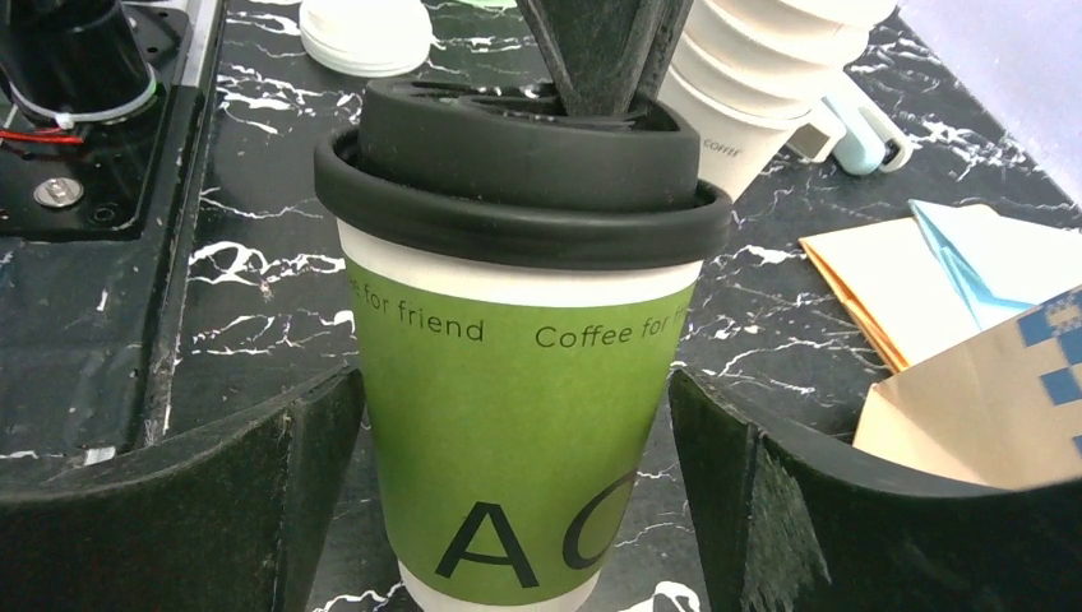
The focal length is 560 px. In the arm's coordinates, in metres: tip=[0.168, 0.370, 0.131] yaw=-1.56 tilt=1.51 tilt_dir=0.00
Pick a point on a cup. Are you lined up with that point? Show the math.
Cup: at (519, 298)
Going straight down, the gripper lands at: (512, 377)
Error right in the image ≈ -0.009 m
Error up in the image ≈ -0.020 m, ignoring height (the point only appears above the landing spot because of the viewpoint)
Image right, in the arm's axes = (cos(yaw), sin(yaw)) = (cos(-1.56), sin(-1.56)) = (0.011, -1.000)
Image up, in the arm's axes = (-sin(yaw), cos(yaw)) = (1.000, 0.011)
Move = error right · image right + error up · image up = -0.009 · (0.011, -1.000) + (-0.020) · (1.000, 0.011) = (-0.020, 0.009) m
New position = tip + move = (0.168, 0.370) + (-0.020, 0.009) = (0.148, 0.379) m
Distance to move = √((-0.020)² + 0.009²) = 0.022 m
Lined up (within 0.02 m)? 0.022 ≥ 0.02, so no
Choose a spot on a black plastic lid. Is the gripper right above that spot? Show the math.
Black plastic lid: at (479, 143)
Going straight down, the gripper lands at: (512, 377)
Error right in the image ≈ -0.019 m
Error up in the image ≈ -0.001 m
Image right, in the arm's axes = (cos(yaw), sin(yaw)) = (cos(-1.56), sin(-1.56)) = (0.011, -1.000)
Image up, in the arm's axes = (-sin(yaw), cos(yaw)) = (1.000, 0.011)
Move = error right · image right + error up · image up = -0.019 · (0.011, -1.000) + (-0.001) · (1.000, 0.011) = (-0.001, 0.019) m
New position = tip + move = (0.168, 0.370) + (-0.001, 0.019) = (0.167, 0.389) m
Distance to move = √((-0.001)² + 0.019²) = 0.019 m
Lined up (within 0.02 m)? 0.019 < 0.02, so yes
